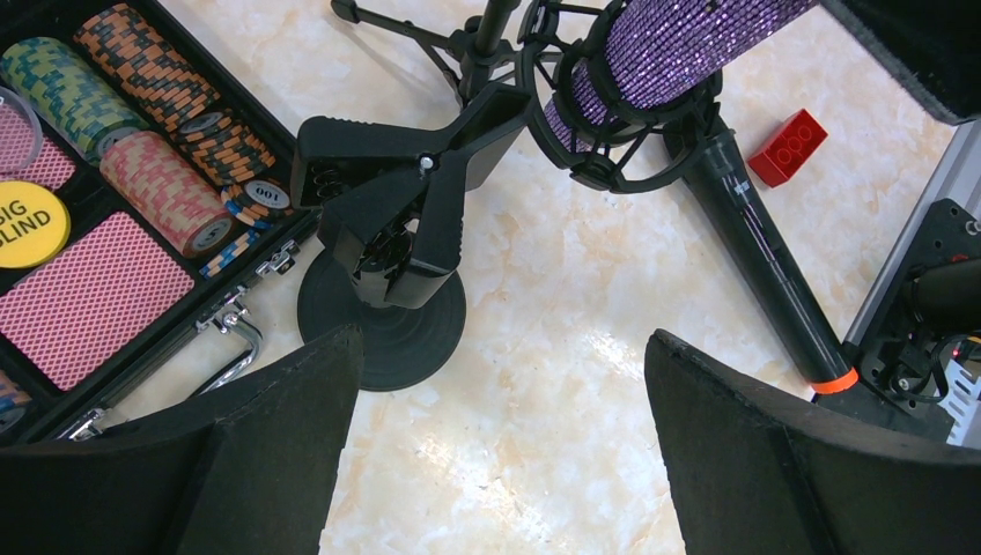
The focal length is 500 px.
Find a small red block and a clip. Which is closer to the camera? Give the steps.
Small red block: at (787, 145), depth ≈ 41.1 cm
Clip: at (406, 198), depth ≈ 12.7 cm
Comparison: 12.7 < 41.1
Answer: clip
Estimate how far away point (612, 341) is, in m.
0.371
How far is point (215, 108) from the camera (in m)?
0.317
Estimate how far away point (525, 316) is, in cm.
36.1
